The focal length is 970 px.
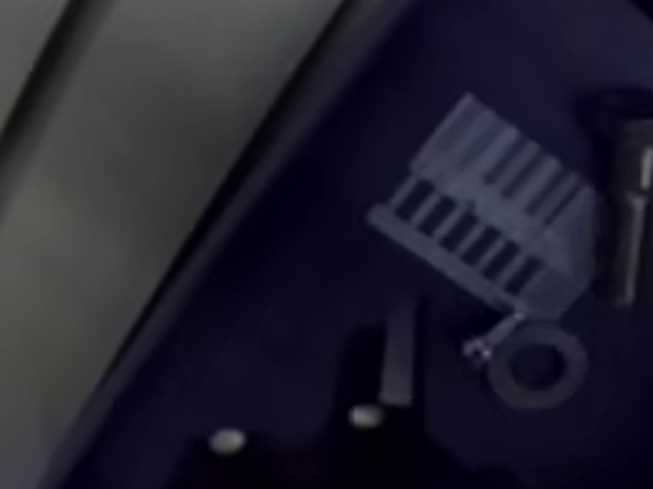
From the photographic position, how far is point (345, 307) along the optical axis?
21.7 centimetres

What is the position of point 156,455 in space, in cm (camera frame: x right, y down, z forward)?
(-4.3, 5.3, 23.8)

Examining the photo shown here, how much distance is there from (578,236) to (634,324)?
1.08 inches

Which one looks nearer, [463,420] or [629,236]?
[629,236]

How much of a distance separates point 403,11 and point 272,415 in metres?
0.108

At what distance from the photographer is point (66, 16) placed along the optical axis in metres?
0.203

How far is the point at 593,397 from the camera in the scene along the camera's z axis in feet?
0.736

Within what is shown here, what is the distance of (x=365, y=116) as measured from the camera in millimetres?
197

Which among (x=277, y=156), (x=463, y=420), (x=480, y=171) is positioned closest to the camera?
(x=277, y=156)

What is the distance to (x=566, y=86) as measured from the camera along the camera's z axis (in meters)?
0.191

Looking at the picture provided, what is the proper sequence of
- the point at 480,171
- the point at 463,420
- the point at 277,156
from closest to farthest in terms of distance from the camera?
the point at 277,156 → the point at 480,171 → the point at 463,420

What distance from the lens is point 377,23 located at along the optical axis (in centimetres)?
17.0

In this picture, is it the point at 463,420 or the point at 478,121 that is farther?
the point at 463,420

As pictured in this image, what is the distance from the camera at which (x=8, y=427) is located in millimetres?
246

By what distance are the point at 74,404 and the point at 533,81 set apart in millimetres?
140

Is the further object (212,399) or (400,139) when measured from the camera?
(212,399)

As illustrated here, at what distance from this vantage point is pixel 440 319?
21.6 centimetres

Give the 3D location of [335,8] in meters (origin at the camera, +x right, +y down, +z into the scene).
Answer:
(0.001, -0.048, 0.194)

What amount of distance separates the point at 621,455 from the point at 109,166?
143 millimetres

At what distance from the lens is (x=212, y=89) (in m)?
0.203

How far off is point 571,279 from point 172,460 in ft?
0.358

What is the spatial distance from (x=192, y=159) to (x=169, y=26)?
30 mm

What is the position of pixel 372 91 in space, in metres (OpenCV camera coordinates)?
(0.009, -0.031, 0.194)
